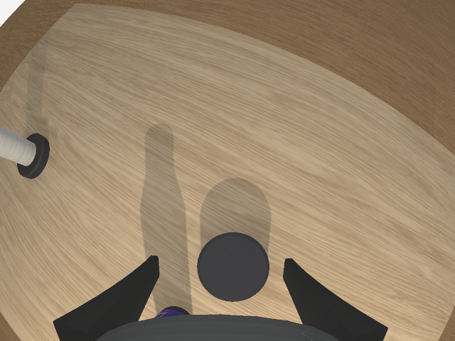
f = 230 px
TCP to the can located at 233,266 along tool axis: 11.2 cm
axial distance tip to the spot at pixel 202,180: 18.1 cm
fingertips nearer the spot at pixel 330,194 or the spot at pixel 53,176: the spot at pixel 330,194
the spot at pixel 202,180 vertical misalignment, end effector frame: 4.3 cm up
the can located at 233,266 lateral displacement from the jaws: 1.3 cm right
